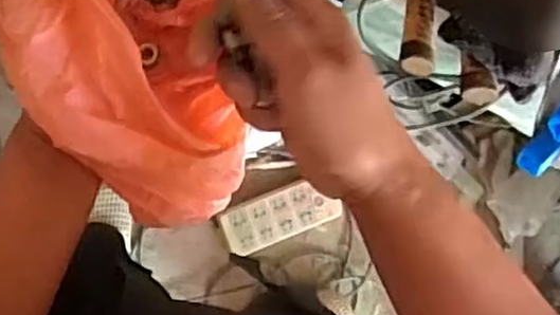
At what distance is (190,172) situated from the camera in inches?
15.27

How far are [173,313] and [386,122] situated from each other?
35.7 centimetres

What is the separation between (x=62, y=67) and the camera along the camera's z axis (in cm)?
34.9

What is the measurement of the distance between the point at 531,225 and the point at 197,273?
1.972 feet

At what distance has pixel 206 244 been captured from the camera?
1325 millimetres

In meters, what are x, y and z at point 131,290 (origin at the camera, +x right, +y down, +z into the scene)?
(-0.130, 0.116, 0.622)

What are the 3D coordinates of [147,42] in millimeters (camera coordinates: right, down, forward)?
(-74, -65, 393)

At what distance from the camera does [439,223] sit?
0.342m

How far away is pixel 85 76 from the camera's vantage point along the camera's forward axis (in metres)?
0.358

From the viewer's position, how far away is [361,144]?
33.5 centimetres

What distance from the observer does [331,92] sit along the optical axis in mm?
327

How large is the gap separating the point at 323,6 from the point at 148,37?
105mm

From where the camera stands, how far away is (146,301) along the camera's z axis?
623 mm

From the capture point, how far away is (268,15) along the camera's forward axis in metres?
0.330

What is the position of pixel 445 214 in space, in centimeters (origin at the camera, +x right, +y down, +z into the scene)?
(7.2, 2.4, 34.2)

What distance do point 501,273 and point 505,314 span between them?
1.8cm
